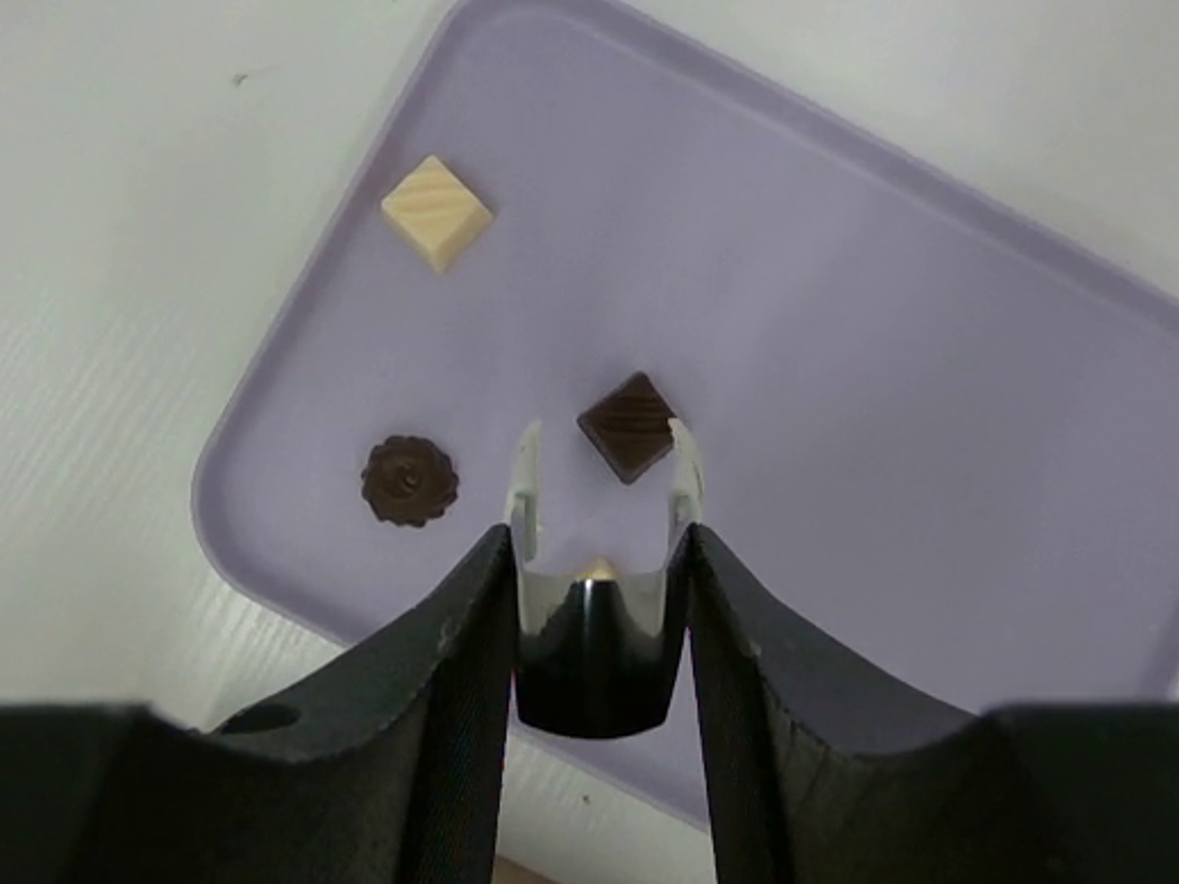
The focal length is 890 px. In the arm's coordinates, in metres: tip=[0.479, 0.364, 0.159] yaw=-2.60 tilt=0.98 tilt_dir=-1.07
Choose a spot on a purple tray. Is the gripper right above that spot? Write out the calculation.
Purple tray: pixel (987, 455)
Spot straight below the gripper: (577, 544)
Offset right in the image ≈ 0.136 m
Offset up in the image ≈ 0.029 m
Image right, in the arm's axes = (cos(yaw), sin(yaw)) = (cos(-2.60), sin(-2.60)) = (-0.857, -0.516)
Image up, in the arm's axes = (-sin(yaw), cos(yaw)) = (0.516, -0.857)
Move = offset right × image right + offset up × image up = 0.136 × (-0.857, -0.516) + 0.029 × (0.516, -0.857) = (-0.102, -0.095) m
Target = tip + move = (0.479, 0.364) + (-0.102, -0.095) = (0.377, 0.269) m
Distance to move = √((-0.102)² + (-0.095)²) = 0.139 m
Lined up (within 0.02 m)? 0.139 ≥ 0.02, so no
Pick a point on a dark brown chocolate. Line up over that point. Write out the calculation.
Dark brown chocolate: pixel (412, 482)
Spot straight below the gripper: (577, 544)
Offset right in the image ≈ -0.050 m
Offset up in the image ≈ 0.020 m
Image right, in the arm's axes = (cos(yaw), sin(yaw)) = (cos(-2.60), sin(-2.60)) = (-0.857, -0.516)
Image up, in the arm's axes = (-sin(yaw), cos(yaw)) = (0.516, -0.857)
Move = offset right × image right + offset up × image up = -0.050 × (-0.857, -0.516) + 0.020 × (0.516, -0.857) = (0.053, 0.009) m
Target = tip + move = (0.479, 0.364) + (0.053, 0.009) = (0.532, 0.373) m
Distance to move = √(0.053² + 0.009²) = 0.054 m
Lined up before the move (within 0.02 m)? 0.054 ≥ 0.02, so no
